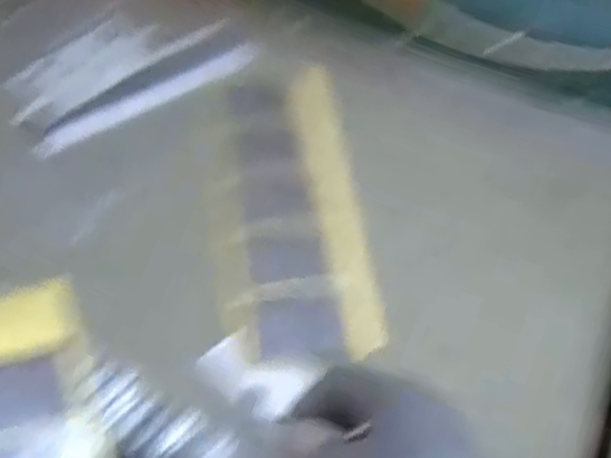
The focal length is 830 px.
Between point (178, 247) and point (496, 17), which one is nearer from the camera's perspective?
point (178, 247)

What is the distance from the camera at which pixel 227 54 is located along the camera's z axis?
0.735 m

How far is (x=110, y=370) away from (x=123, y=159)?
7.74 inches

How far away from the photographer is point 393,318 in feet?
1.839

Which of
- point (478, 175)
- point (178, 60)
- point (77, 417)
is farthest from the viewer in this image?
point (178, 60)

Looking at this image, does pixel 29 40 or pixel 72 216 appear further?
pixel 29 40

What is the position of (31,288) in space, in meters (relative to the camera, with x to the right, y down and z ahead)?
(-0.181, 0.039, 0.545)

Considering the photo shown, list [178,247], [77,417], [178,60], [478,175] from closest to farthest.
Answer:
[77,417]
[178,247]
[478,175]
[178,60]

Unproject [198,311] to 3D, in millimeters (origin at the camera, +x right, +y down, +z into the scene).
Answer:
(-71, 55, 552)

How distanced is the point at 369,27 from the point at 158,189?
291 mm

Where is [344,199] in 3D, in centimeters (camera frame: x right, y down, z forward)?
(2.9, -2.2, 61.9)

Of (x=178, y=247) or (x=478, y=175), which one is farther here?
(x=478, y=175)

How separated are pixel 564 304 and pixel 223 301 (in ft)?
0.748

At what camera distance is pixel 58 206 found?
0.601m

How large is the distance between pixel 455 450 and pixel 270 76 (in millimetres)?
430

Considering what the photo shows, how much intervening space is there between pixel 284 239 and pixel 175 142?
13.2cm

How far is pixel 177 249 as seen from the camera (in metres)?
0.571

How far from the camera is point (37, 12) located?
731mm

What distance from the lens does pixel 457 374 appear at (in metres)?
0.530

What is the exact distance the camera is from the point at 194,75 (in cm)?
71.1

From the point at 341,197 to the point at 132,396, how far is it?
0.217 meters

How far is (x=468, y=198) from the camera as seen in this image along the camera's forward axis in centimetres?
63.2

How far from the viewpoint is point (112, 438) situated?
0.478m
